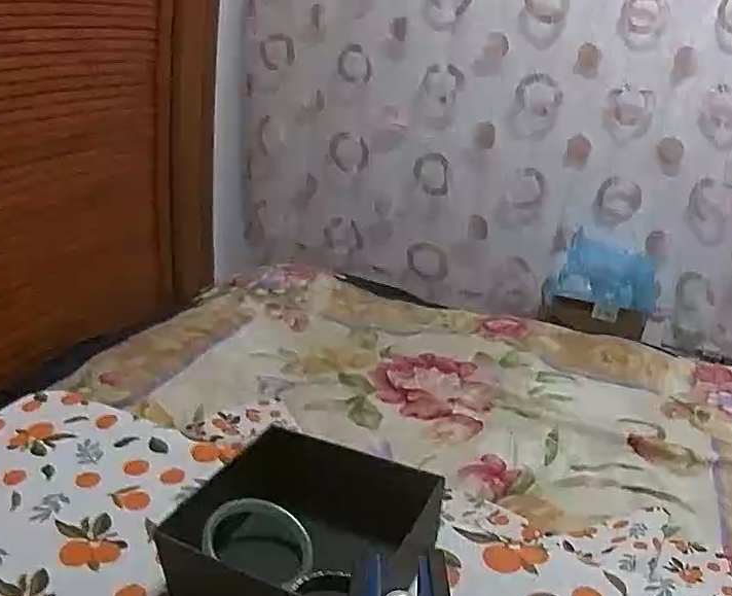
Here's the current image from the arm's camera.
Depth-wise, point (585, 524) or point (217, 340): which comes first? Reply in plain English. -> Point (585, 524) is closer to the camera.
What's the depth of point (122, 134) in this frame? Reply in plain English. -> About 1278 millimetres.
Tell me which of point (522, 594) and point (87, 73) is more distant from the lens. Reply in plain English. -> It would be point (87, 73).
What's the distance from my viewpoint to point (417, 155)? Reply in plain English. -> Close to 2190 millimetres.
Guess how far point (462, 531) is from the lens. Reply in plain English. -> Close to 406 millimetres.
